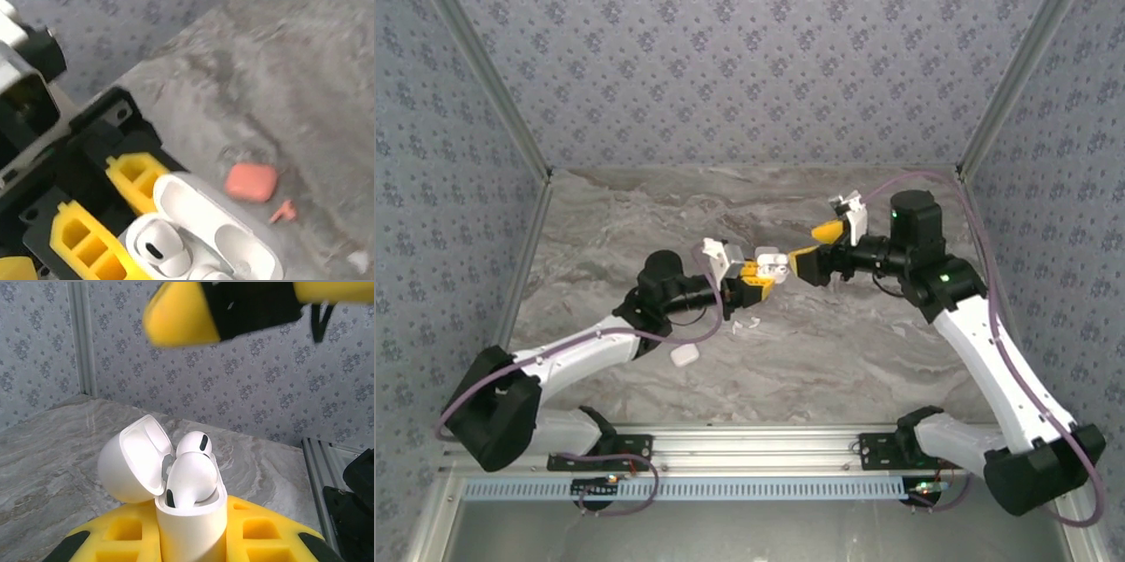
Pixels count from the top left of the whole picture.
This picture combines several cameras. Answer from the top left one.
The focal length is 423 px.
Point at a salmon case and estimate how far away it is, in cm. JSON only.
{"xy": [251, 181], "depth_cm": 48.4}
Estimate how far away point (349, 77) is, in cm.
55.5
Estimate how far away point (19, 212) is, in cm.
18.3
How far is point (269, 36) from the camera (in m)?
0.68
